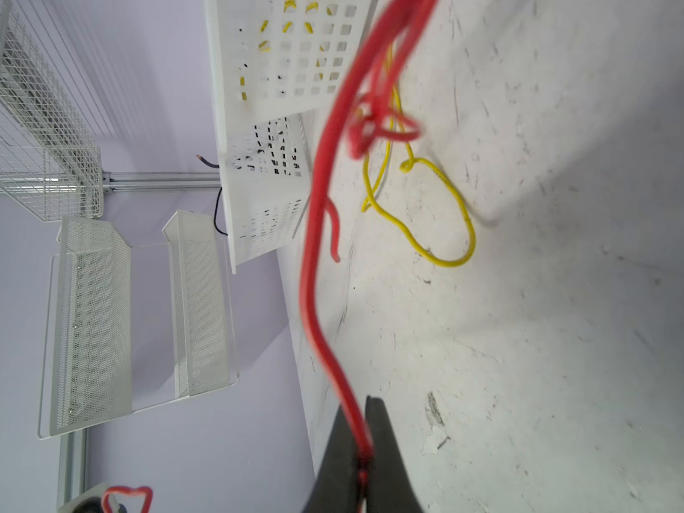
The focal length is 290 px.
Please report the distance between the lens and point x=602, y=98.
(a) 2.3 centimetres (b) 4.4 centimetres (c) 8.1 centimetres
(c) 8.1 centimetres
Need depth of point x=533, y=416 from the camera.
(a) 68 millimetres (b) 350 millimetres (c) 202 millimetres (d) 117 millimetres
(d) 117 millimetres
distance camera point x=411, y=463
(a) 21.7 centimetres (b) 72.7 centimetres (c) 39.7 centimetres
(a) 21.7 centimetres
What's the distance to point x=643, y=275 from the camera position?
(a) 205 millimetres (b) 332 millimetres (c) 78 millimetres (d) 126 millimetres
(c) 78 millimetres
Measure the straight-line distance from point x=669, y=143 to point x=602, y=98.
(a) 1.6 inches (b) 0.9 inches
(b) 0.9 inches
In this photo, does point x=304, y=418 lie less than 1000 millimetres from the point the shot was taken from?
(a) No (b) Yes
(b) Yes
